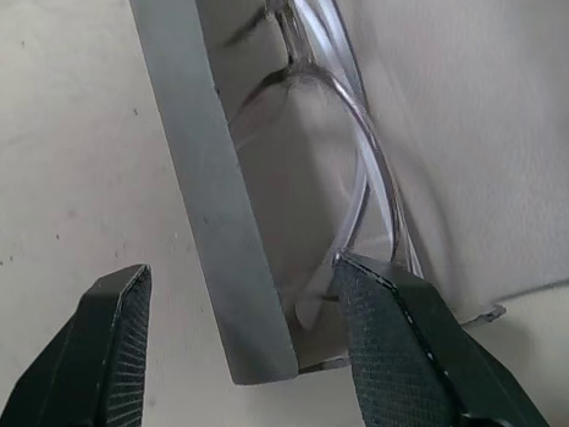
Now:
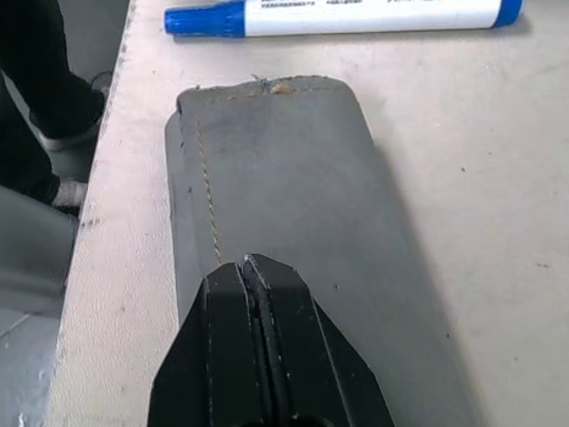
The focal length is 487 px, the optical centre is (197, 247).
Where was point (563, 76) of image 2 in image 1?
out of view
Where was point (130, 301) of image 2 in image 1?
out of view
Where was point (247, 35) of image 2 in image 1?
out of view
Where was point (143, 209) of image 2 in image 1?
out of view
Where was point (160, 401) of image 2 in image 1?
on the gripper
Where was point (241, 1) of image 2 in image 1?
out of view
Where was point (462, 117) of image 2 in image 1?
out of view
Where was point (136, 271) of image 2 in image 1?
out of view
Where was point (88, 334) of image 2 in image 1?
out of view
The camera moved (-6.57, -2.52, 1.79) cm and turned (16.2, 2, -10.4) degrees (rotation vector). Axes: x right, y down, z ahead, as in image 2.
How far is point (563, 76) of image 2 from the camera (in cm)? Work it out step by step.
In image 1: out of view, so can't triangulate
Estimated depth ≈ 15.7 cm
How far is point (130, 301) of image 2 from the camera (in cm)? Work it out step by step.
In image 1: out of view, so can't triangulate
Estimated depth ≈ 14.4 cm
